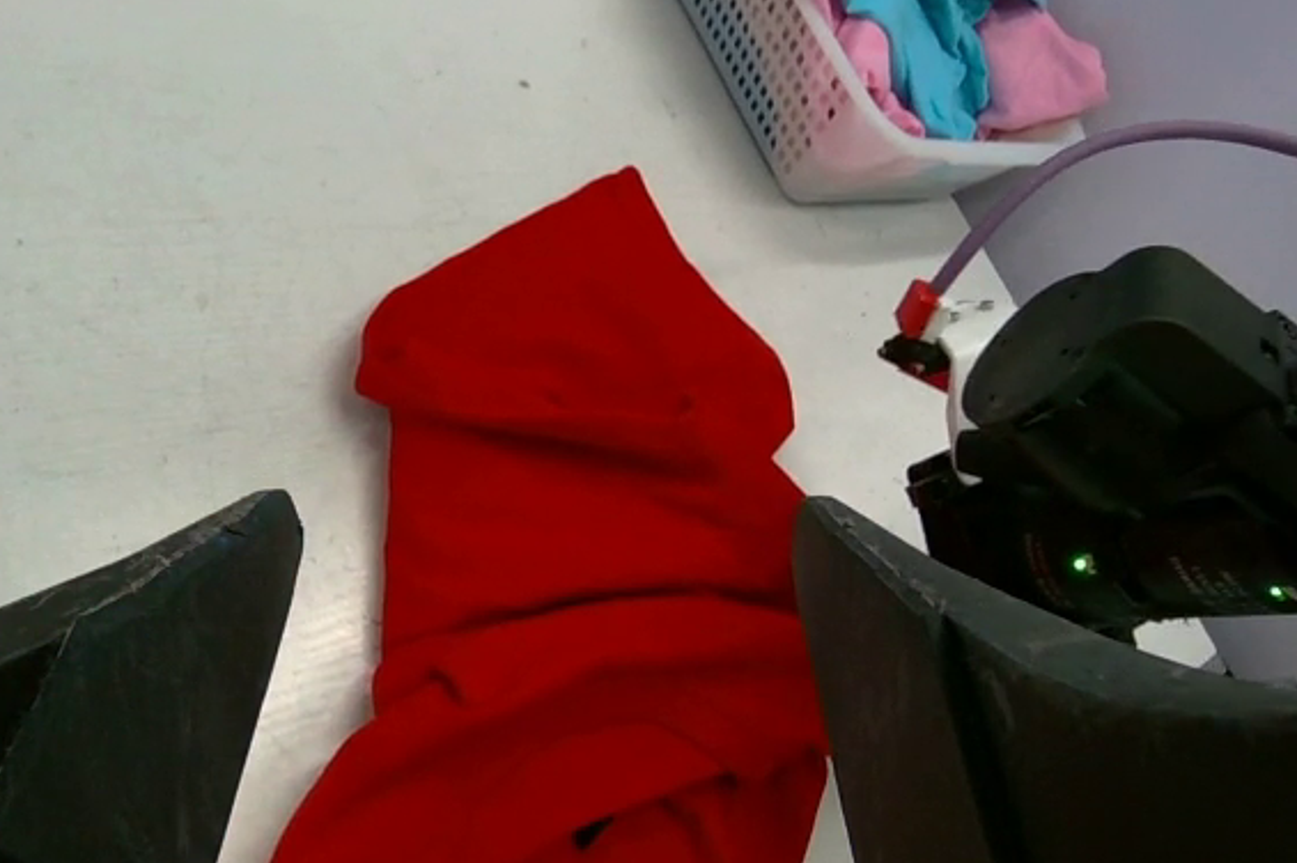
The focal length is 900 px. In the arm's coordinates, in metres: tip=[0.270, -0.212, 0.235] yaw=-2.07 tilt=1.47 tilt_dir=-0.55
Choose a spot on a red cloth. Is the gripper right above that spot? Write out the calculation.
Red cloth: at (593, 657)
Going straight down, the gripper lands at: (245, 756)
Error right in the image ≈ 0.114 m
Error up in the image ≈ 0.042 m
Image right, in the arm's axes = (cos(yaw), sin(yaw)) = (cos(-2.07), sin(-2.07)) = (-0.479, -0.878)
Image up, in the arm's axes = (-sin(yaw), cos(yaw)) = (0.878, -0.479)
Move = error right × image right + error up × image up = 0.114 × (-0.479, -0.878) + 0.042 × (0.878, -0.479) = (-0.018, -0.120) m
Target = tip + move = (0.270, -0.212) + (-0.018, -0.120) = (0.252, -0.332) m
Length of the move = √((-0.018)² + (-0.120)²) = 0.121 m
Lined up (within 0.02 m)? 0.121 ≥ 0.02, so no
